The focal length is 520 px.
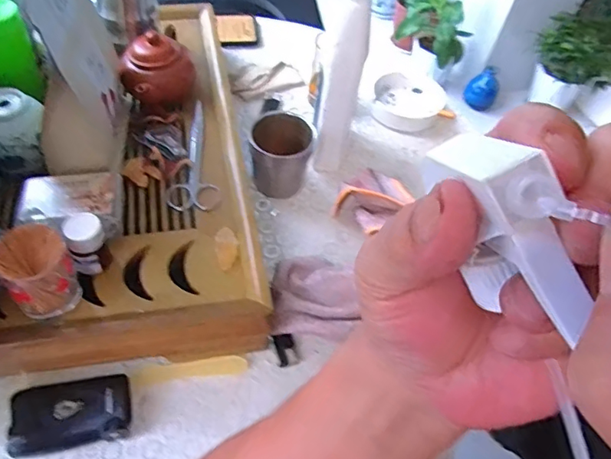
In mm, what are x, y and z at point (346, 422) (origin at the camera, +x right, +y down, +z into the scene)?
(17, 87, 247)

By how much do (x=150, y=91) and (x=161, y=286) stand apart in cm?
21.5

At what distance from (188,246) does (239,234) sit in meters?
0.045

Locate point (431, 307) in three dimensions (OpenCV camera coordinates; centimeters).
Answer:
(4.2, 2.6, 18.7)

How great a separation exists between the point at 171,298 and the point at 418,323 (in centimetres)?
27.2

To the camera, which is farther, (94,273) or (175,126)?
(175,126)

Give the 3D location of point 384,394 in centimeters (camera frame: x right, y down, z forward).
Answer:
(3.2, 6.9, 23.0)

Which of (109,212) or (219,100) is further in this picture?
(219,100)

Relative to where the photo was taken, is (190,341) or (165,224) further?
(165,224)

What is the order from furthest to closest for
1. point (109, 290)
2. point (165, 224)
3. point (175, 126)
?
point (175, 126), point (165, 224), point (109, 290)

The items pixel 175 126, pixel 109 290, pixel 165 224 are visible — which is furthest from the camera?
pixel 175 126

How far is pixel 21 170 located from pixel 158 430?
0.855 feet

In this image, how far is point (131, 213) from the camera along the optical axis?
46.6 cm

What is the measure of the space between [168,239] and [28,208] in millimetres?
117

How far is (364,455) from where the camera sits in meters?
0.246

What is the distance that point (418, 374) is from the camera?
21.1 centimetres

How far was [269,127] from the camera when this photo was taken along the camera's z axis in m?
0.545

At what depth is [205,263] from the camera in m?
0.437

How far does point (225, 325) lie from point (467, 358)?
0.249 metres

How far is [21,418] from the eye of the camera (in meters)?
0.386

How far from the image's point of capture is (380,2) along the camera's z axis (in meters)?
1.921

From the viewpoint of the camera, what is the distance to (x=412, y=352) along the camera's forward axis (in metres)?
0.201

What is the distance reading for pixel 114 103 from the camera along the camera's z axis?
480 mm
